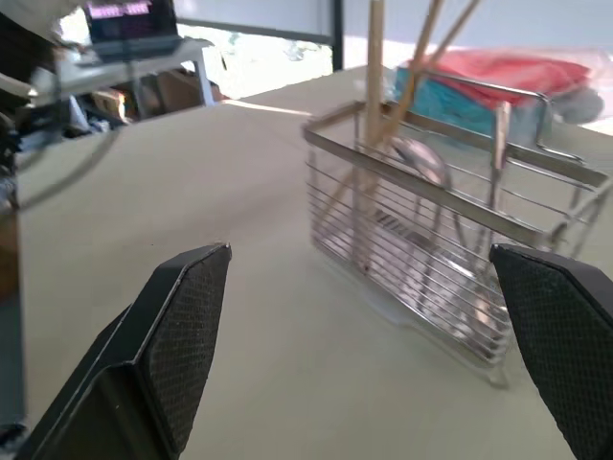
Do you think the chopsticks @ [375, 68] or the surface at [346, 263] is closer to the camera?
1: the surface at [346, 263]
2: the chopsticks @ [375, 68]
2
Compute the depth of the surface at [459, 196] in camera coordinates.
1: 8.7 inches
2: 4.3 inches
1
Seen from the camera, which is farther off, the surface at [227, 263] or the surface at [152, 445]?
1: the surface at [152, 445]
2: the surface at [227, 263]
2
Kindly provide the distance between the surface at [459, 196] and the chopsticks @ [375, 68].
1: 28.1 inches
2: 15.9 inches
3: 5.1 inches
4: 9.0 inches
3
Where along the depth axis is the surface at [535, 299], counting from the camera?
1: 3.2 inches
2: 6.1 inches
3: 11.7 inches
1
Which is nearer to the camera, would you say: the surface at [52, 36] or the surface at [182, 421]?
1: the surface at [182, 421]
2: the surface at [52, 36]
1
